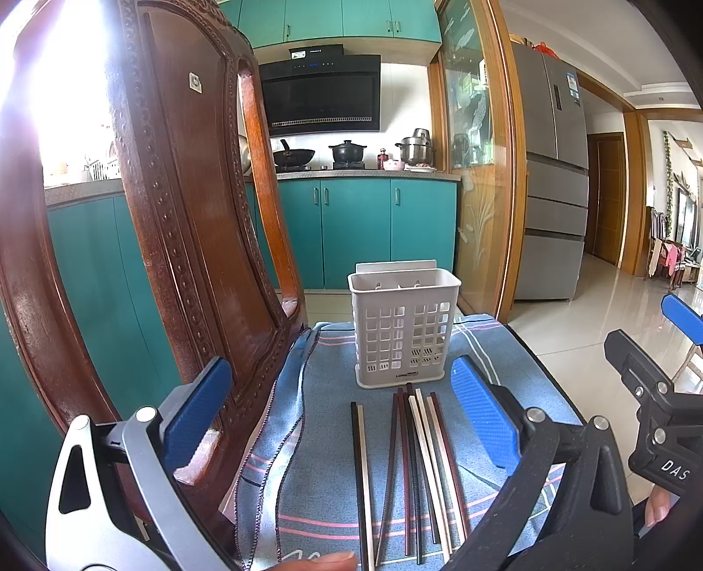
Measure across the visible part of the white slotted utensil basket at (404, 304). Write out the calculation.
Actual size ≈ 15.3 cm
Edges: (355, 327), (453, 318)
Apparent size = sqrt((453 - 355)^2 + (327 - 318)^2) = 98 px
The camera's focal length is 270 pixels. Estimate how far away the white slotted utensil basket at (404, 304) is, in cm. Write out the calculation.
Depth = focal length * actual size / apparent size = 270 * 15.3 / 98 = 42.2 cm
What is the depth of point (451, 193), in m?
1.616
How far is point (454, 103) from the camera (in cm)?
148.0
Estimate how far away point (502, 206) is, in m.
1.053
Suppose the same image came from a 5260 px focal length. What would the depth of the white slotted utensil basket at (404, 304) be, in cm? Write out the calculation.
Depth = focal length * actual size / apparent size = 5260 * 15.3 / 98 = 821.2 cm
